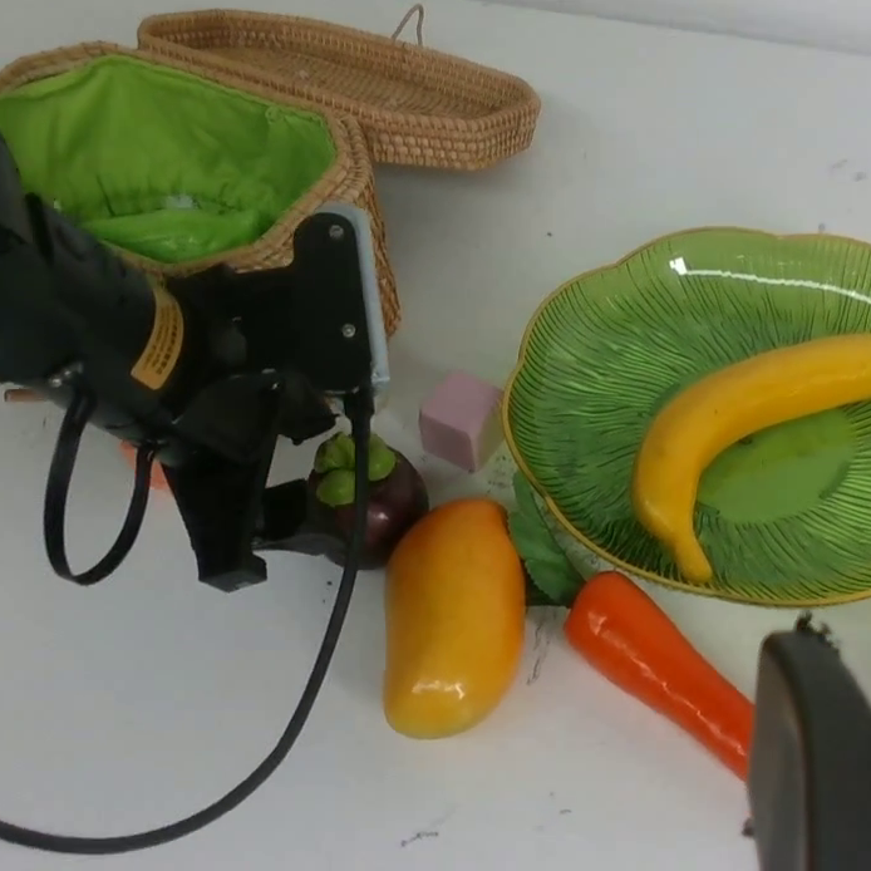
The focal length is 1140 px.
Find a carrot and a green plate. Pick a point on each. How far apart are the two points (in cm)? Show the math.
Carrot: pixel (621, 630), depth ~ 50.3 cm
Green plate: pixel (866, 490), depth ~ 56.9 cm
Gap in the image plane ~ 14.6 cm
Depth gap = 56.9 - 50.3 = 6.6 cm
Total distance = sqrt(gap in the image plane**2 + depth gap**2) = sqrt(14.6**2 + 6.6**2) = 16.0 cm
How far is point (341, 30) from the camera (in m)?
0.823
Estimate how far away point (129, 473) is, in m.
0.644
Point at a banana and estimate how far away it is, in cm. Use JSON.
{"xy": [811, 377], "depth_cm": 55.6}
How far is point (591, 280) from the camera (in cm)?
61.5
